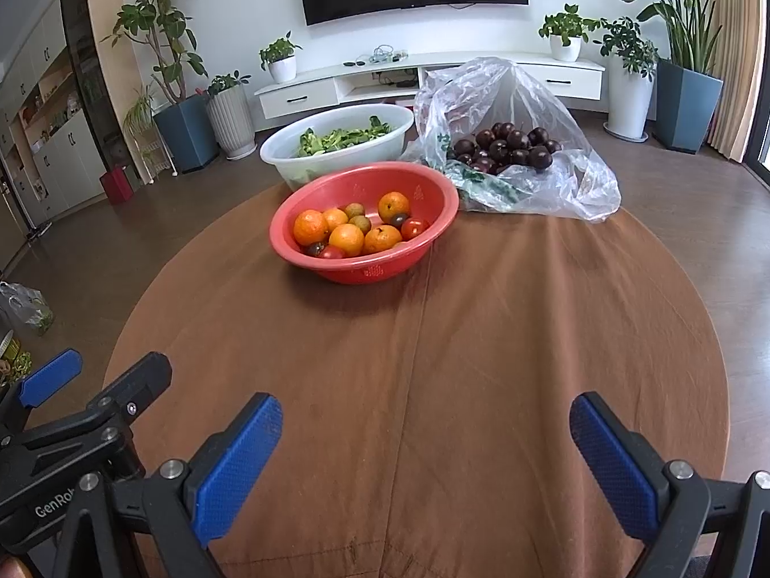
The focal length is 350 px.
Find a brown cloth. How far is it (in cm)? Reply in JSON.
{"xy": [425, 498], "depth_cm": 19.8}
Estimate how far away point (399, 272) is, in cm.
33.5
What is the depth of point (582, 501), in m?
0.173
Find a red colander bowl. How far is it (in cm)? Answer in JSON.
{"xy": [431, 193], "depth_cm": 37.6}
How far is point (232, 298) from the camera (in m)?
0.348
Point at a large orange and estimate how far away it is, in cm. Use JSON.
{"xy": [311, 227], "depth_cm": 34.8}
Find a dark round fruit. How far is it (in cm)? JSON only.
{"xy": [539, 157], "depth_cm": 39.3}
